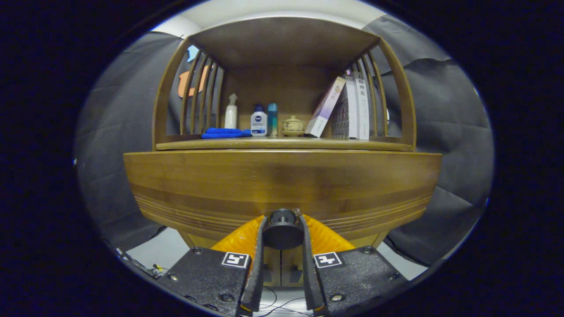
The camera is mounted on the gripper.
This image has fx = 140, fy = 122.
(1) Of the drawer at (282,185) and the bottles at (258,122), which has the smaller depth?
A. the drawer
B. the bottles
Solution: A.
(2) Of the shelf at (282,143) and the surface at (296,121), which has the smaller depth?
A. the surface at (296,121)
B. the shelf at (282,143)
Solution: B.
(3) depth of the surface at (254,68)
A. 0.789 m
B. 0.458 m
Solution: B.
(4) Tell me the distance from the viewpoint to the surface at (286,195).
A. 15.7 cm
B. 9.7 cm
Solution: A.
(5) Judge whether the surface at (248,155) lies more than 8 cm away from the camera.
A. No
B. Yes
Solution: B.
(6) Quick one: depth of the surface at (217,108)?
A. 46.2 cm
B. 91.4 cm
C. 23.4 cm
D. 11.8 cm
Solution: A.
